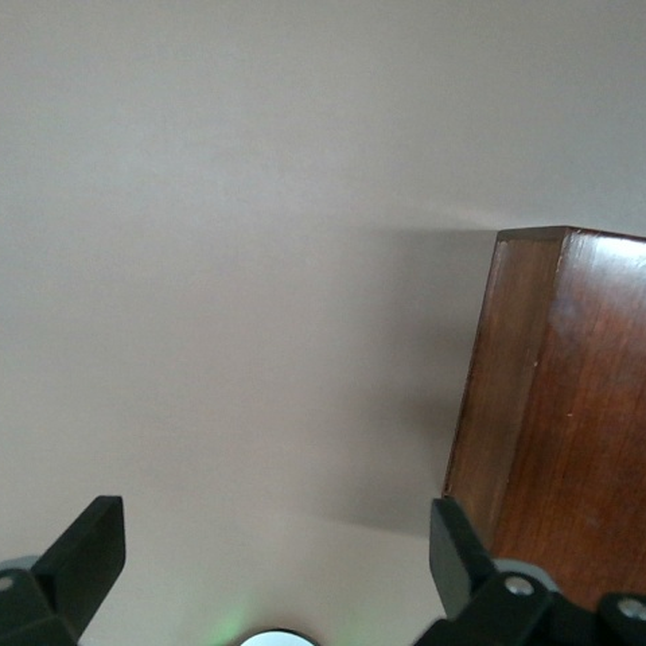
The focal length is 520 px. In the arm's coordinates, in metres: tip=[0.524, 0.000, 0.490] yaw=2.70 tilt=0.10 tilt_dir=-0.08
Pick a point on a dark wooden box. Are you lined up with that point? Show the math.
Dark wooden box: at (594, 460)
Where the gripper would land: (340, 328)
Gap right in the image: about 0.222 m
Gap up in the image: about -0.086 m
Image right, in the arm's axes = (cos(yaw), sin(yaw)) = (cos(2.70), sin(2.70)) = (-0.904, 0.427)
Image up, in the arm's axes = (-sin(yaw), cos(yaw)) = (-0.427, -0.904)
Move = gap right * image right + gap up * image up = 0.222 * (-0.904, 0.427) + (-0.086) * (-0.427, -0.904) = (-0.164, 0.173) m
Goal = tip + move = (0.524, 0.000) + (-0.164, 0.173) = (0.360, 0.173) m
Length of the move = sqrt((-0.164)^2 + 0.173^2) = 0.238 m
Lined up (within 0.02 m)? 0.238 >= 0.02, so no
